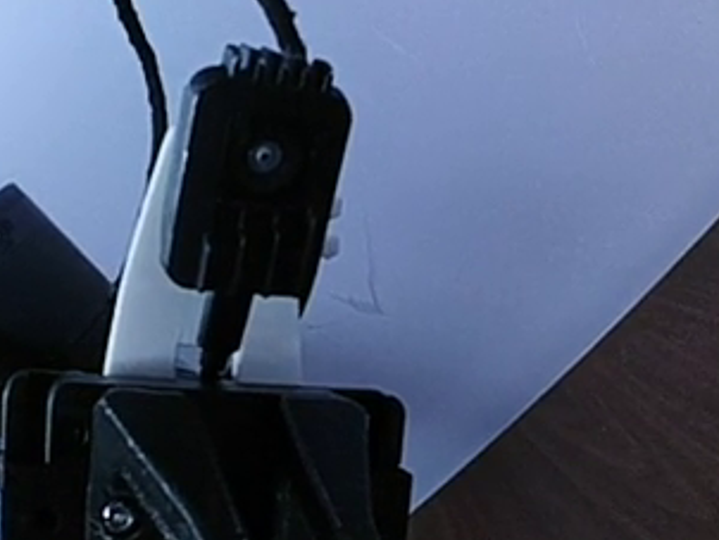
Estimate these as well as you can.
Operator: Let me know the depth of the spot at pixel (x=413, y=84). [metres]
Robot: 0.692 metres
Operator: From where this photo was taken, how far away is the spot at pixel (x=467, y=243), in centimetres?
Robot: 73.3 centimetres
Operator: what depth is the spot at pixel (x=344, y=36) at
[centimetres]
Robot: 66.9 centimetres
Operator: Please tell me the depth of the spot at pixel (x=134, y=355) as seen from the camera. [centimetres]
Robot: 20.0 centimetres
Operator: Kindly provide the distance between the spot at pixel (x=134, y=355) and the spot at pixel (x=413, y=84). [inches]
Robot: 21.1 inches
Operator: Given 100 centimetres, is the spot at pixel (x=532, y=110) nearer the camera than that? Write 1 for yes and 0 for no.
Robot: 1
